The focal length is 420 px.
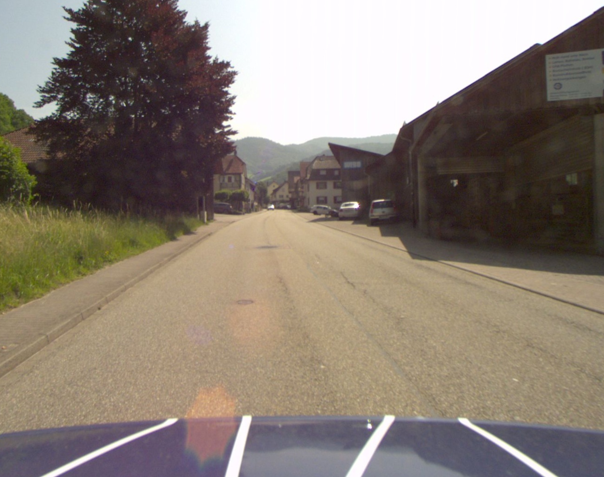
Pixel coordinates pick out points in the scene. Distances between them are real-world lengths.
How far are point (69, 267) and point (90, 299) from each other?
1.81 meters

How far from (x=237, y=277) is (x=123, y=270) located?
9.61 ft

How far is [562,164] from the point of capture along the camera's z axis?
17.4 m

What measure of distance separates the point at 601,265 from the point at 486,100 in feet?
19.5

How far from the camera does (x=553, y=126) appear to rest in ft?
57.6

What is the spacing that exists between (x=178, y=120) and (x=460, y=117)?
38.1 ft

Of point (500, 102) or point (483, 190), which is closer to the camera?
point (500, 102)

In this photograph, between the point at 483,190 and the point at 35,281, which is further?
the point at 483,190

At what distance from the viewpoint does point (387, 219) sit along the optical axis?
26188mm

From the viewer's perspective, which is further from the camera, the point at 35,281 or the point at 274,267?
the point at 274,267

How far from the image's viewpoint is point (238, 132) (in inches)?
939

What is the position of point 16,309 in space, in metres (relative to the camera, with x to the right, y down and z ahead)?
(-4.31, 1.07, 5.90)

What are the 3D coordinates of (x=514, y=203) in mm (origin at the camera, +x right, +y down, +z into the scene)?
(10569, -1875, 23074)

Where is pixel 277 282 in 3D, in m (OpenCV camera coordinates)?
(-0.59, 0.90, 8.87)

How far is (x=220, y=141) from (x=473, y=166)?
530 inches

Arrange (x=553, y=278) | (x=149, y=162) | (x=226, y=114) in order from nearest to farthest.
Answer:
(x=553, y=278) < (x=149, y=162) < (x=226, y=114)

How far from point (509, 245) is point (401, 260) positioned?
1025cm

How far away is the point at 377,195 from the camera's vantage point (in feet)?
104

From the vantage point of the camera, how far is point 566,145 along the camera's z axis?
55.9 ft

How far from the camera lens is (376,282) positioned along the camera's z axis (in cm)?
890

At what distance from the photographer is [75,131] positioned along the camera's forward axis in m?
18.0

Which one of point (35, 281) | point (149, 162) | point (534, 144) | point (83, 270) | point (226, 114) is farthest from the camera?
point (226, 114)

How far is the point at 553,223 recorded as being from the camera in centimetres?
2279
